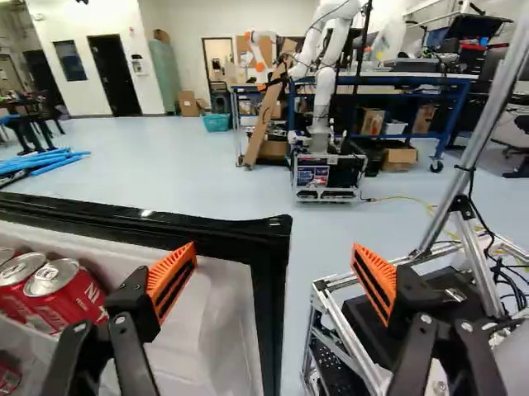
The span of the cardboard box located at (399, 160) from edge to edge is 0.3 metres.
